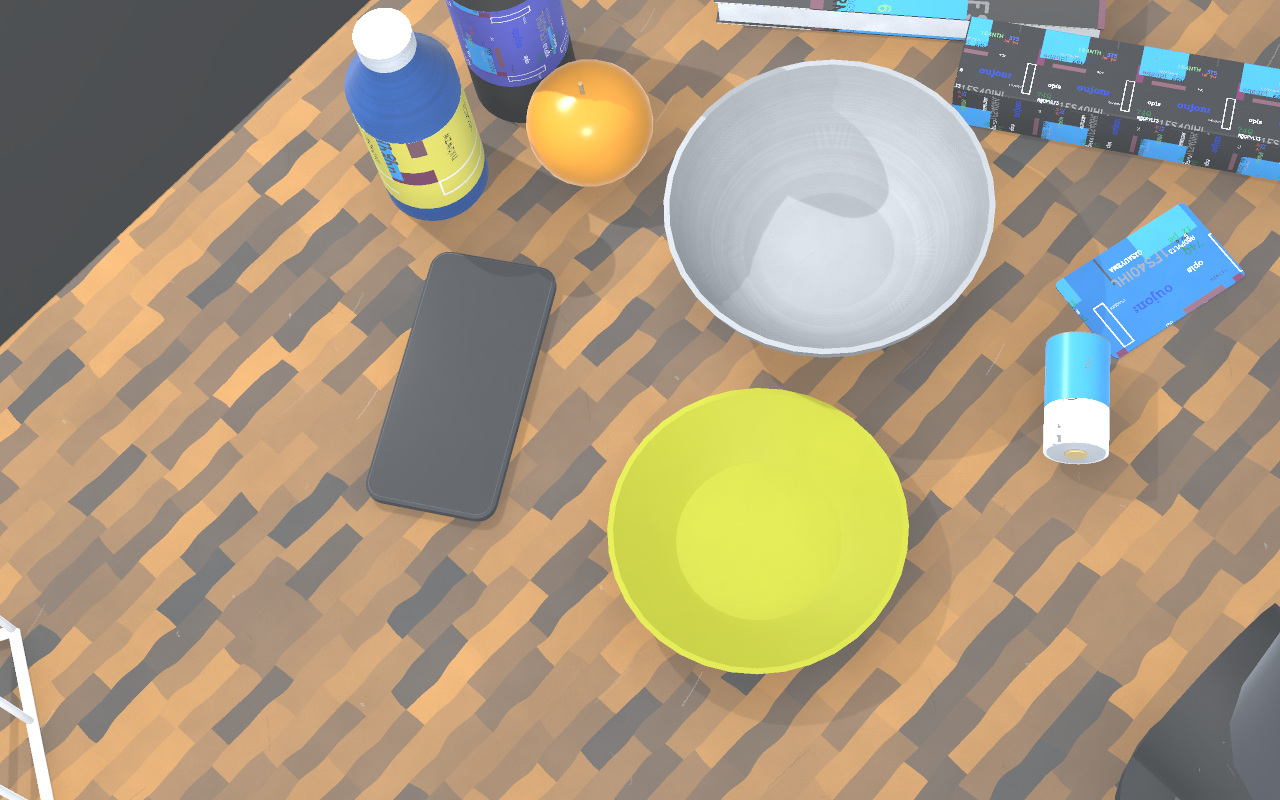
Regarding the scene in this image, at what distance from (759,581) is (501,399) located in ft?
0.560

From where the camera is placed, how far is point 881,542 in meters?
1.055

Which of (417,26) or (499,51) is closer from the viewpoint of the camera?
(499,51)

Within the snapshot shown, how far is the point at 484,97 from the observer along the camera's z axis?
1178mm

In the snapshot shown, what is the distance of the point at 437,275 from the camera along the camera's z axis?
1.147 meters

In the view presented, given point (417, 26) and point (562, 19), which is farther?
point (417, 26)

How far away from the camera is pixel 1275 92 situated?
1.105m

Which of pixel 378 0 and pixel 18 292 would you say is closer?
pixel 378 0

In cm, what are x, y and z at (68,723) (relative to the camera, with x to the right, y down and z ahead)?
(-29.5, 16.7, 107.8)

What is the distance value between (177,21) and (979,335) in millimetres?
711

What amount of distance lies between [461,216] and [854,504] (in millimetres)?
279

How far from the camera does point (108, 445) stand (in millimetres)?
1136

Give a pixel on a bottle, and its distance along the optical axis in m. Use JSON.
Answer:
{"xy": [414, 118], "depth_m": 1.072}

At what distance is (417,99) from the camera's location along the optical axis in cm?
106.7

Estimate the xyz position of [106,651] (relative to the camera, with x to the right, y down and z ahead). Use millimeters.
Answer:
(-279, 131, 1091)

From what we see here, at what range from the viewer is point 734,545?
107.5cm

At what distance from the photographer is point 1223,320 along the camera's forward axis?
1.100 m

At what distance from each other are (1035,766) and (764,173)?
35.1 cm

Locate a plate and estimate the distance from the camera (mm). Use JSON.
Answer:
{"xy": [758, 531], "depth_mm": 1077}
